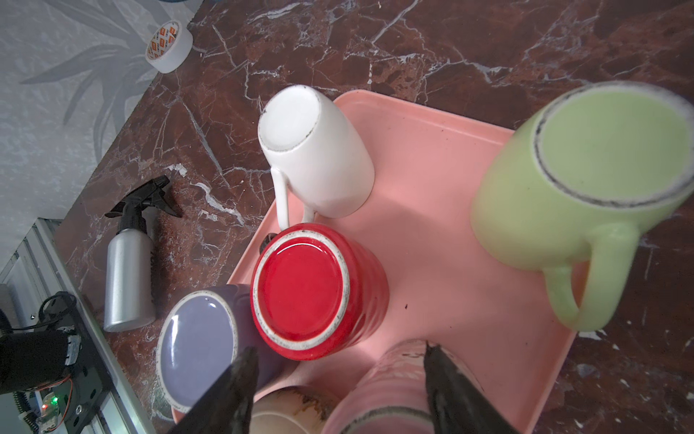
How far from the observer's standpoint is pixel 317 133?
0.547 ft

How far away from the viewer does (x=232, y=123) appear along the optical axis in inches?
14.19

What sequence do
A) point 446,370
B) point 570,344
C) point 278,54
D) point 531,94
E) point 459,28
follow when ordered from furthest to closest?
point 278,54, point 459,28, point 531,94, point 570,344, point 446,370

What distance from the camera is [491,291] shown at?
192 mm

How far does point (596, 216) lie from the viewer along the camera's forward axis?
103mm

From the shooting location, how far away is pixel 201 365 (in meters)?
0.168

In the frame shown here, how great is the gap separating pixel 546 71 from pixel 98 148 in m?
0.763

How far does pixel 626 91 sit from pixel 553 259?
8.5cm

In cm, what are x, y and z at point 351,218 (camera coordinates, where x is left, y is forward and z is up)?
(-1.3, 25.1, 0.0)

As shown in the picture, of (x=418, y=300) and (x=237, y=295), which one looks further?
(x=418, y=300)

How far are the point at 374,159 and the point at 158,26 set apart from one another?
23.05 inches

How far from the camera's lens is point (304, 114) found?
0.559ft

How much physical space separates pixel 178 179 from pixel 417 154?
0.344 m

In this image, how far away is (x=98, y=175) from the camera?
457mm

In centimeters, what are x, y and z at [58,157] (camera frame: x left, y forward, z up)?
(55.1, 48.1, 11.5)

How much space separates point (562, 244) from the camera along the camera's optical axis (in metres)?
0.126

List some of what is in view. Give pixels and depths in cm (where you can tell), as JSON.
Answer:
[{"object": "tape roll", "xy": [168, 46], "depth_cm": 46.7}, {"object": "red mug", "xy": [300, 290], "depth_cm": 15.9}, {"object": "pink mug", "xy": [391, 378]}]

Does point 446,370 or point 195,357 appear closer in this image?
point 446,370
